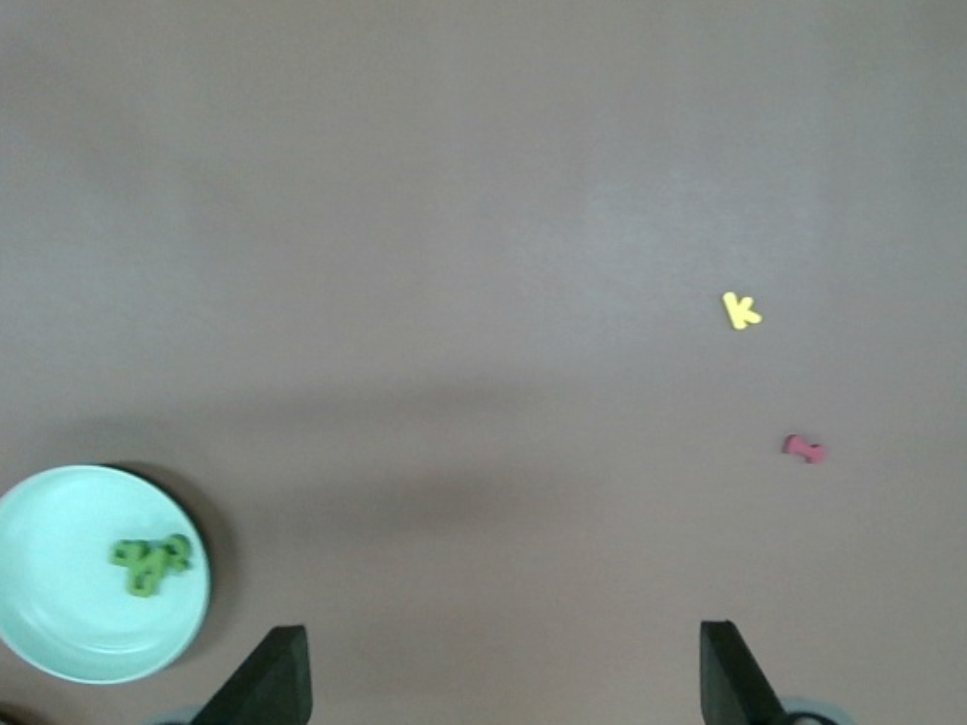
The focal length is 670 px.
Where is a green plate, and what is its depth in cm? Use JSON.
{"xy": [67, 612], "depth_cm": 60.1}
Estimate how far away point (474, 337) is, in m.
0.579
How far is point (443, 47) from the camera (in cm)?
54.9
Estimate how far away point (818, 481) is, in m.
0.595
